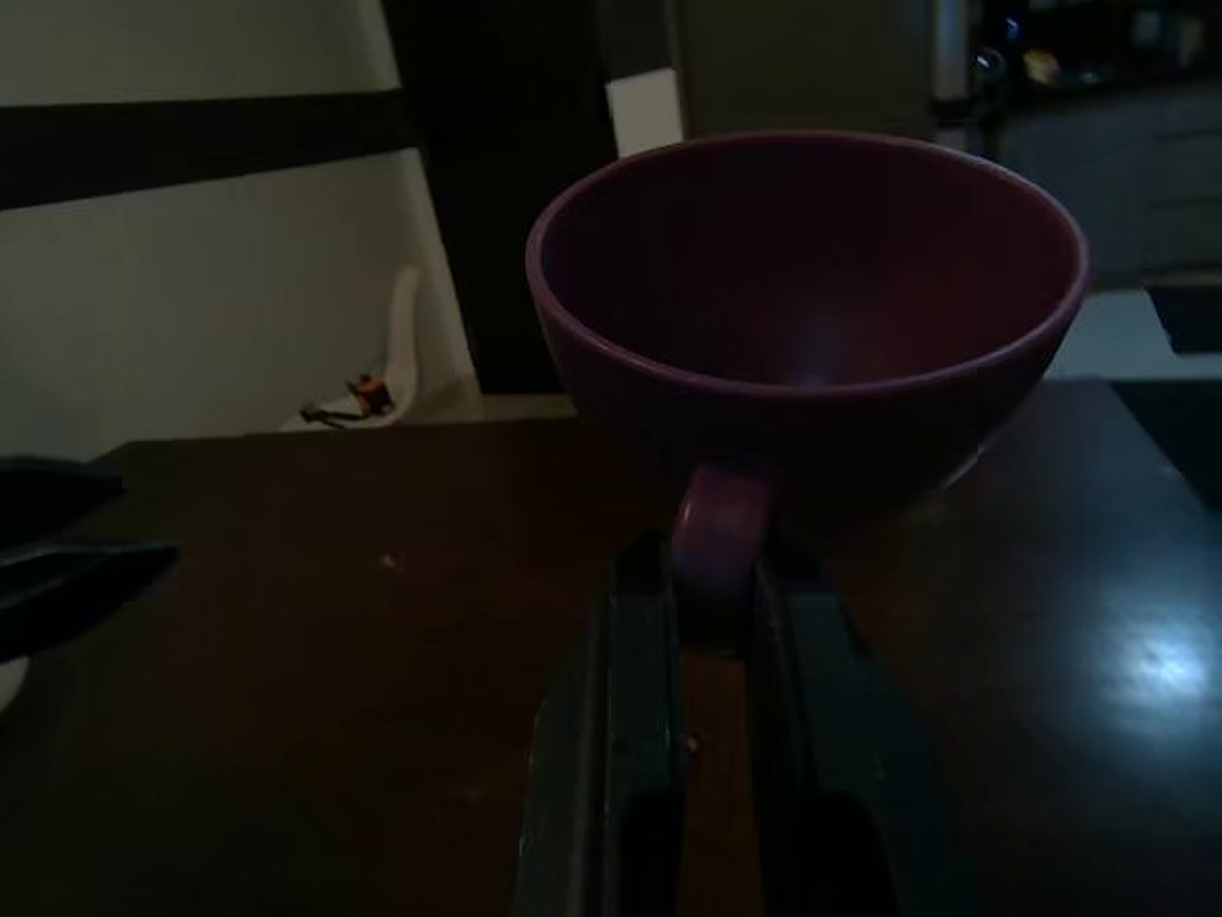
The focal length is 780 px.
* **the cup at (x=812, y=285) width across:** 7.9 cm.
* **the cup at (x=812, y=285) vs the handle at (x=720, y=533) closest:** The handle.
